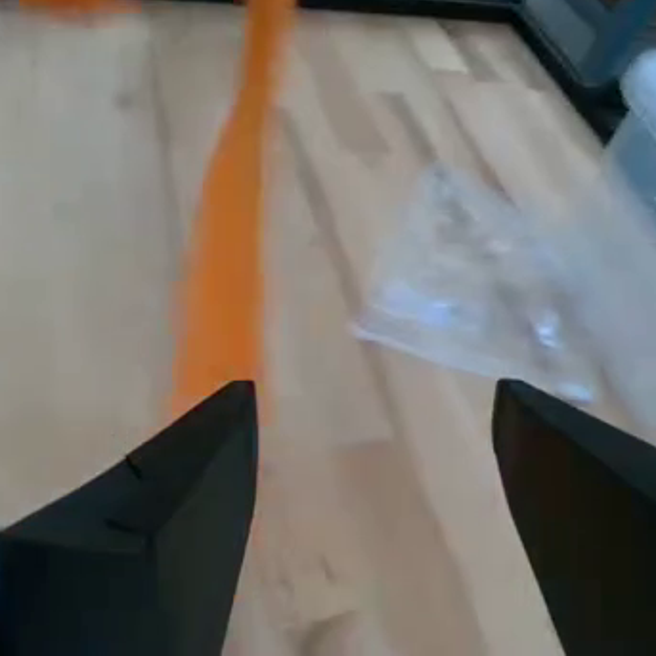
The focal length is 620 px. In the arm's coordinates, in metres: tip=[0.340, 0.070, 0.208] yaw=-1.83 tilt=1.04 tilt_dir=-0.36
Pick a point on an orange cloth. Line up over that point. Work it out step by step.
Orange cloth: pixel (220, 356)
Going straight down, the gripper lands at: (267, 650)
Gap right in the image ~ -0.037 m
Gap up in the image ~ 0.151 m
Image right, in the arm's axes = (cos(yaw), sin(yaw)) = (cos(-1.83), sin(-1.83)) = (-0.256, -0.967)
Image up, in the arm's axes = (-sin(yaw), cos(yaw)) = (0.967, -0.256)
Move = gap right * image right + gap up * image up = -0.037 * (-0.256, -0.967) + 0.151 * (0.967, -0.256) = (0.155, -0.003) m
Target = tip + move = (0.340, 0.070) + (0.155, -0.003) = (0.495, 0.067) m
Distance to move = sqrt(0.155**2 + (-0.003)**2) = 0.155 m
Lined up already (within 0.02 m)? 0.155 >= 0.02, so no
